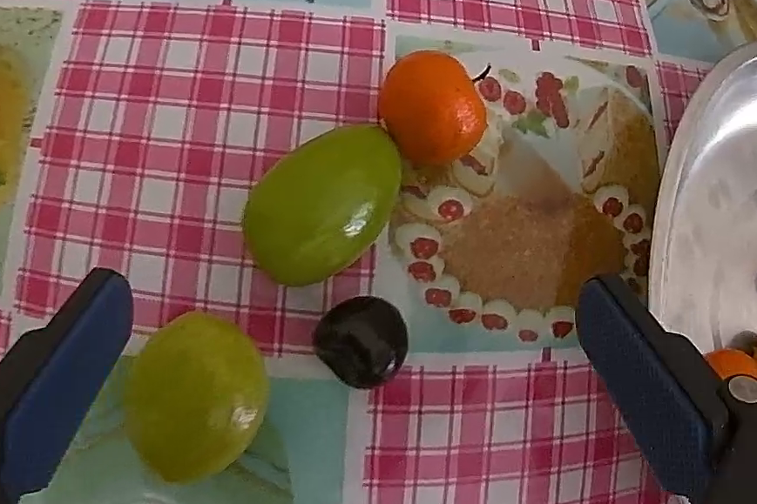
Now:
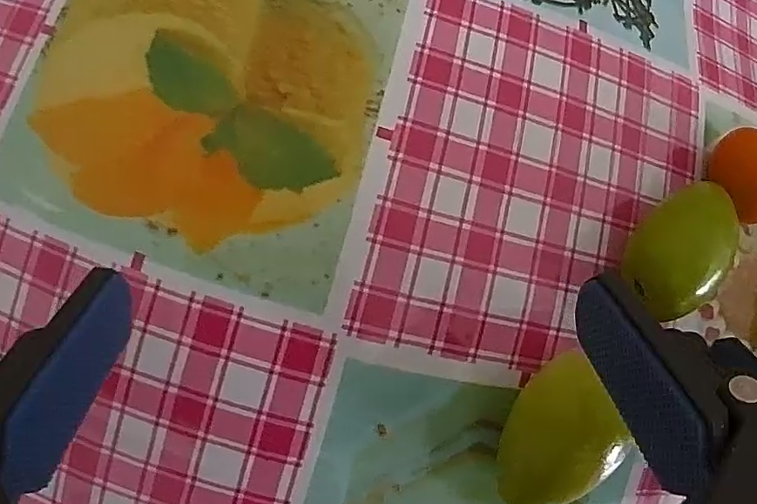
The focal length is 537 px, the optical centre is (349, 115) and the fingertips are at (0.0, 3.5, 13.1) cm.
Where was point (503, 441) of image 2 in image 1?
[134, 411]
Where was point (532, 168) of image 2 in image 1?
[164, 148]
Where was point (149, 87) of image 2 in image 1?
out of view
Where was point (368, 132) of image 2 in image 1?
[23, 144]
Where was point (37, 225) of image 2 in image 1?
out of view
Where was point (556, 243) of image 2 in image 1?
[193, 216]
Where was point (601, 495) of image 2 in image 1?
[307, 481]
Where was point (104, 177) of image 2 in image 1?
out of view
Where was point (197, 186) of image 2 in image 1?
out of view
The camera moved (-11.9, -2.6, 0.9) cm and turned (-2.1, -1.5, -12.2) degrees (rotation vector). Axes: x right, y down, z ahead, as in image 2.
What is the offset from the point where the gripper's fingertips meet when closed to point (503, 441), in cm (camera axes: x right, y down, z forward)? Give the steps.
Same point in image 1: (134, 411)
Lens distortion: too large to triangulate
Depth ≈ 12.5 cm
Right of the camera ≈ 4.3 cm
Down from the camera ≈ 9.1 cm
Offset = (right, down, depth) - fingertips = (4.3, 9.1, 12.5) - (0.0, 3.5, 13.1) = (4.3, 5.6, -0.6) cm
Between the fingers? no
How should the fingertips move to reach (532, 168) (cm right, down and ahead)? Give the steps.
Same point in image 1: (164, 148)
Lens distortion: small
Corrected for the turn = (164, 148) rotated by (2.1, 1.5, 12.2) degrees = (179, 90)
Shift in x = 179 - 532 = -353 px
Pixels from centre = 179 - 349 = -170 px
Depth = (focal length × move right - pixels from centre × move ahead) / shift = (537 × (-11.9) - (-170) × 0.9) / (-353) = (-6390.3 - (-153)) / (-353) = -6237.3 / (-353) = 17.7 cm
Right of the camera ≈ 6.3 cm
Down from the camera ≈ 1.8 cm
Offset = (right, down, depth) - fingertips = (6.3, 1.8, 17.7) - (0.0, 3.5, 13.1) = (6.3, -1.7, 4.6) cm
Between the fingers? no
